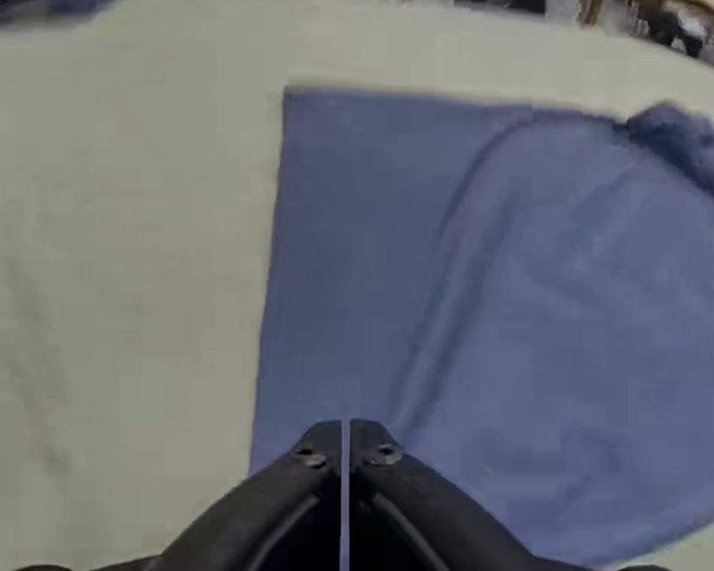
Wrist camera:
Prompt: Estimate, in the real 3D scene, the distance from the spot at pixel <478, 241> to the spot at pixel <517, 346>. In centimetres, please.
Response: 9 centimeters

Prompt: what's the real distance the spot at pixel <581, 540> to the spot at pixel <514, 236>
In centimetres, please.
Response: 23 centimeters

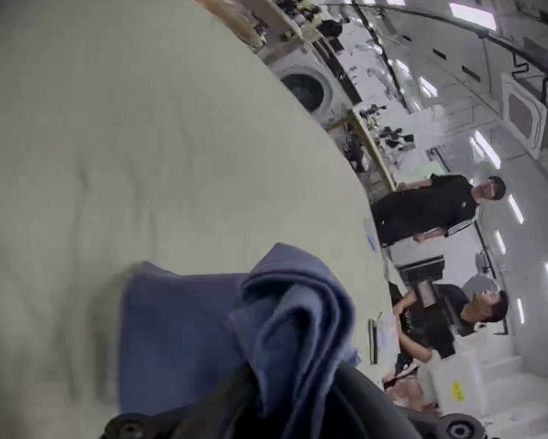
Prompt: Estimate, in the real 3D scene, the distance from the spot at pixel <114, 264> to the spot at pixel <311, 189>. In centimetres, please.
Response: 53 centimeters

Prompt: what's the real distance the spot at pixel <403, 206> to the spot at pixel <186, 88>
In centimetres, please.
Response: 177 centimeters

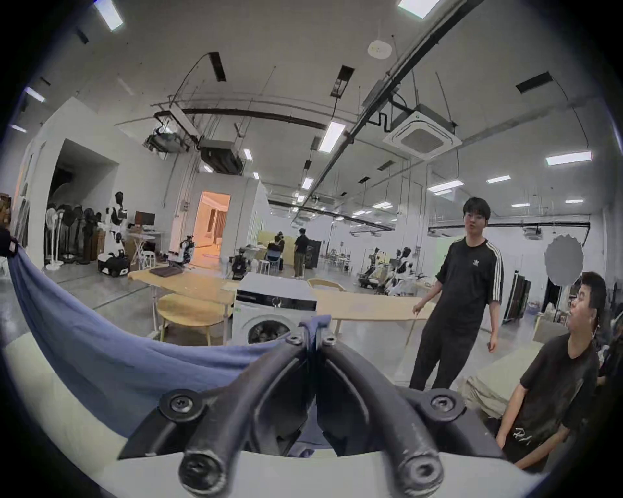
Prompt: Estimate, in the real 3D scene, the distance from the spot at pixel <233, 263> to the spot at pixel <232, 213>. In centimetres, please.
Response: 383 centimeters

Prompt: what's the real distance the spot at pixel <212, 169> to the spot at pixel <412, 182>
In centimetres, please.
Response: 739 centimeters

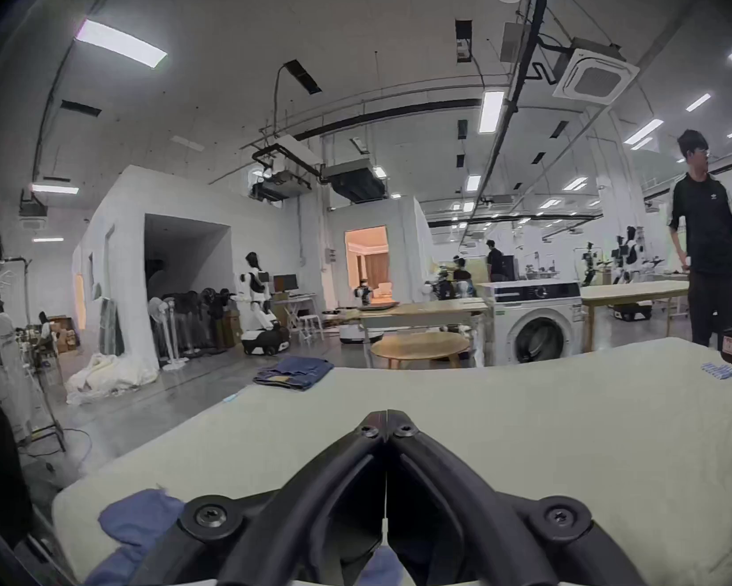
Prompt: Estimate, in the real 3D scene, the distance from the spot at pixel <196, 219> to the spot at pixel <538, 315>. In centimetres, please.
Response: 496 centimeters

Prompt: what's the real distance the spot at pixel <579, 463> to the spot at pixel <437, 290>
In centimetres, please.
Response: 257 centimeters

